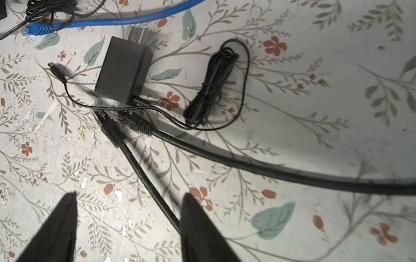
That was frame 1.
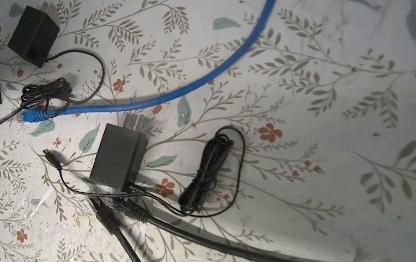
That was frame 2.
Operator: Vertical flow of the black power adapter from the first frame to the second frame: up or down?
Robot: down
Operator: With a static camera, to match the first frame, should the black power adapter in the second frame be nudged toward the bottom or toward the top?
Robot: toward the top
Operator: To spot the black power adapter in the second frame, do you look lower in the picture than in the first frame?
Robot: yes
